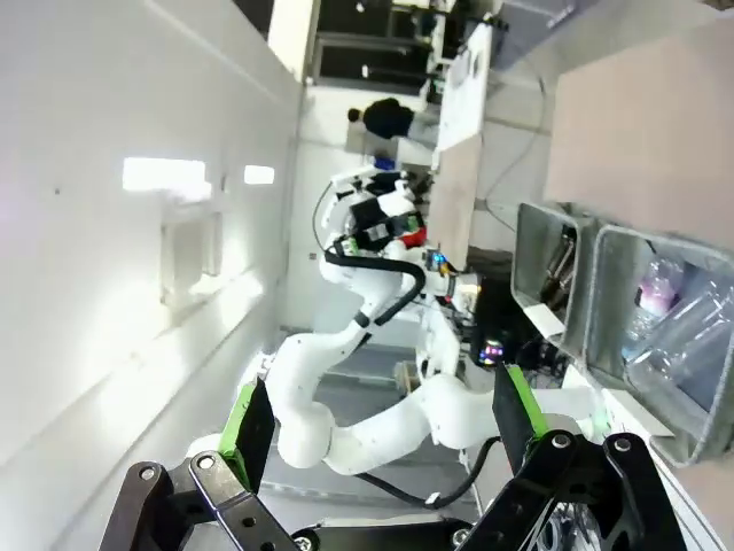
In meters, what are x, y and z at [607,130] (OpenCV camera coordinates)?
(0.452, -0.289, 0.663)

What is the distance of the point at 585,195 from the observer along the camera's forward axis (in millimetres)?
757

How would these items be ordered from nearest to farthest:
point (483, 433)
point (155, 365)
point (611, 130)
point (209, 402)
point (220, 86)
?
point (611, 130), point (483, 433), point (155, 365), point (220, 86), point (209, 402)

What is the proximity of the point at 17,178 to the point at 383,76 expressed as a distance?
556.3cm

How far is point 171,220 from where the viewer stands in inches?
98.30

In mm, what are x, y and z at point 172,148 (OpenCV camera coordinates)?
(-1233, -856, 2367)

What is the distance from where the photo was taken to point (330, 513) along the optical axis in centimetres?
339.3

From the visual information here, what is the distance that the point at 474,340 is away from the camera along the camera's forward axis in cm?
256.1

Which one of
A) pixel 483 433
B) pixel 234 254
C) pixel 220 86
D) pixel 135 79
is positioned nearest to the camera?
pixel 483 433

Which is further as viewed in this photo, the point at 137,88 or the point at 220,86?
the point at 220,86

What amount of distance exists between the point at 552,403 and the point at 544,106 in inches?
79.55

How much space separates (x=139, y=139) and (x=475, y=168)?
1.754 metres

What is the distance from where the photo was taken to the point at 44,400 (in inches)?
53.00

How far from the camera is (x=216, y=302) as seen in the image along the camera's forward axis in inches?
135.85

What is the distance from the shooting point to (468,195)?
5.871ft

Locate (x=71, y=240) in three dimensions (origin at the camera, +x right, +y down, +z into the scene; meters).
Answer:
(-1.299, -0.191, 1.516)

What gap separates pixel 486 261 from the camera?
207.5cm

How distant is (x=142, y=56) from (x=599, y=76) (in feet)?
7.060

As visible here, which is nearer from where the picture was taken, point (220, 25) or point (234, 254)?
point (220, 25)

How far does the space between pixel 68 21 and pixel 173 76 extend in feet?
3.515

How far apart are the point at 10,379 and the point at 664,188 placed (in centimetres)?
197.1

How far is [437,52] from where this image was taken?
4.446 metres

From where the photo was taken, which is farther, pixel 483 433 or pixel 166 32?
pixel 166 32
